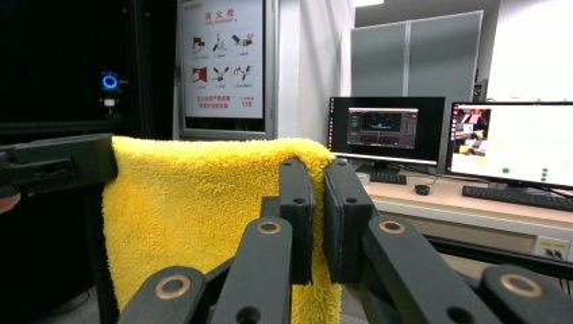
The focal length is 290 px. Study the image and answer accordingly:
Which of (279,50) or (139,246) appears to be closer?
(139,246)

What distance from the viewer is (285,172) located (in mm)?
95

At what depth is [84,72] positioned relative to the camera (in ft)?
4.248

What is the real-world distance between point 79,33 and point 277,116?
934mm

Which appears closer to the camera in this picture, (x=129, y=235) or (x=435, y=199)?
(x=129, y=235)

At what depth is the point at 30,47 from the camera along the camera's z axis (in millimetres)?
1118

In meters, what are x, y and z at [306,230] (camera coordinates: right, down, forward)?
(0.005, 0.018, 0.076)

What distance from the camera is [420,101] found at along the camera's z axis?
4.972 feet

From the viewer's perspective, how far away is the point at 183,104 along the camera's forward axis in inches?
66.06

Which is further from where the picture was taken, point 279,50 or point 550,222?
point 279,50

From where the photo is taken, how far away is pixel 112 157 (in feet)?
0.545

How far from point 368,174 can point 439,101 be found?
1.699 feet

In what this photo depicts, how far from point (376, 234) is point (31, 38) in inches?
60.18

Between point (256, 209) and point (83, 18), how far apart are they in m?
1.567

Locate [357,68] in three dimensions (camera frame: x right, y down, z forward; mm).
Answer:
(460, -602, 1883)

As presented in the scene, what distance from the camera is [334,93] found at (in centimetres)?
184.5

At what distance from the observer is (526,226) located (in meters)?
1.032

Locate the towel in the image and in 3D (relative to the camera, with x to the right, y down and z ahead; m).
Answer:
(196,203), at (-0.043, 0.020, 0.143)
